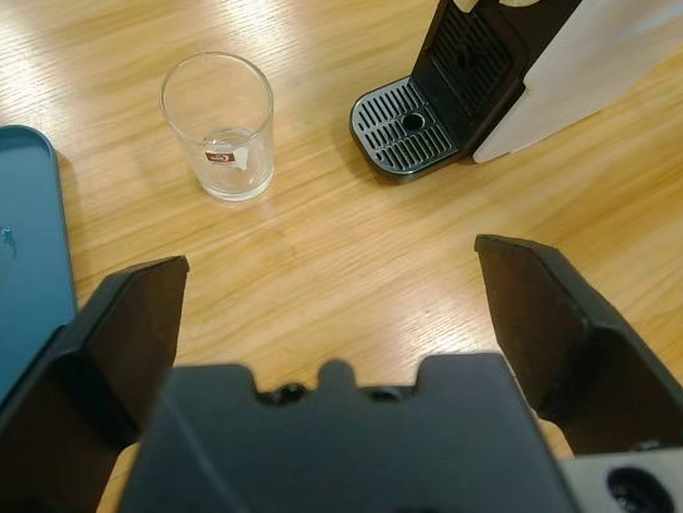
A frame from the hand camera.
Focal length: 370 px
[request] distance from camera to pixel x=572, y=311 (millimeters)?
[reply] 77 millimeters.
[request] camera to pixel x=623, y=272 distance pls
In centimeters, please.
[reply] 35.0 centimeters.
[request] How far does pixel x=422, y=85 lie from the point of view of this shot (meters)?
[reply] 0.336 meters.
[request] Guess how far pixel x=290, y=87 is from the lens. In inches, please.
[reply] 14.1 inches.
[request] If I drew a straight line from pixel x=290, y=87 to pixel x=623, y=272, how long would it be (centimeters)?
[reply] 34.9 centimeters.
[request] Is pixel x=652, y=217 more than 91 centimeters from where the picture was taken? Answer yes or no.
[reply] No.
